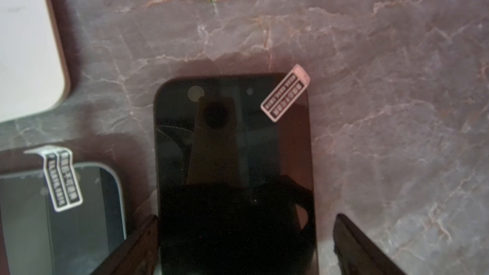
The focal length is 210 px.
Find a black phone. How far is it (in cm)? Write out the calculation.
Position in the image: (236, 200)
Edges: (158, 194), (312, 186)
Apparent size = sqrt((312 - 158)**2 + (194 - 186)**2) = 154 px
True size ~ 7.1 cm
Distance = focal length * true size / apparent size = 210 * 7.1 / 154 = 9.7 cm
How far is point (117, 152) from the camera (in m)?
0.098
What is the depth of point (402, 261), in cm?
11.7
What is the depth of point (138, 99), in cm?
10.0
